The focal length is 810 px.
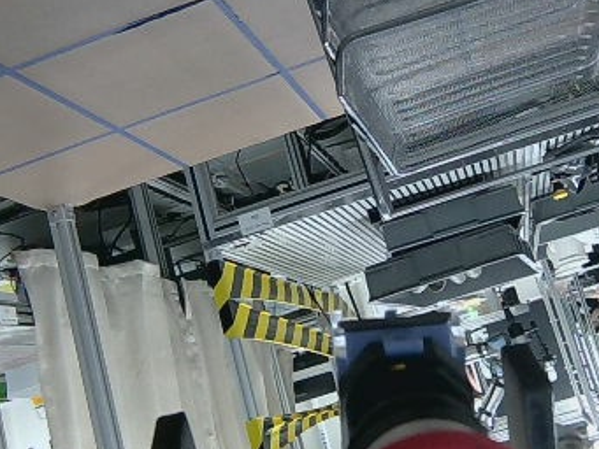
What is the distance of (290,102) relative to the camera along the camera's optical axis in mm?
1163

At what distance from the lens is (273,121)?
122.6 cm

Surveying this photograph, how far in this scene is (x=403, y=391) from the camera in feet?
0.539

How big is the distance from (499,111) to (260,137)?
0.457 m

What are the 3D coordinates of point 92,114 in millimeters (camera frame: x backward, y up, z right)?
(-1047, 137, -258)

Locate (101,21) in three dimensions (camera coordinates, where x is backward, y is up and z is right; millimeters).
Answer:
(-836, 203, -197)

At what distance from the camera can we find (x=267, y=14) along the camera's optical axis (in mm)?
905

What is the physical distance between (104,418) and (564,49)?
0.967 meters

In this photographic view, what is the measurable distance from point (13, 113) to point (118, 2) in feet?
0.833

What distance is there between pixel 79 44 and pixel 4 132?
22.4 centimetres

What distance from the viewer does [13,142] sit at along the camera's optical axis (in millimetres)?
1072

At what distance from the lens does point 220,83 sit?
1.051 metres

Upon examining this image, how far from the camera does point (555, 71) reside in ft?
2.736

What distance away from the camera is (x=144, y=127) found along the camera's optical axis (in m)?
1.126

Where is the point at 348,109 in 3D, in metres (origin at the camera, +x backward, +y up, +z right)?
(-0.726, 0.102, 0.044)

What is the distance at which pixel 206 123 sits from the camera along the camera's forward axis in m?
1.171
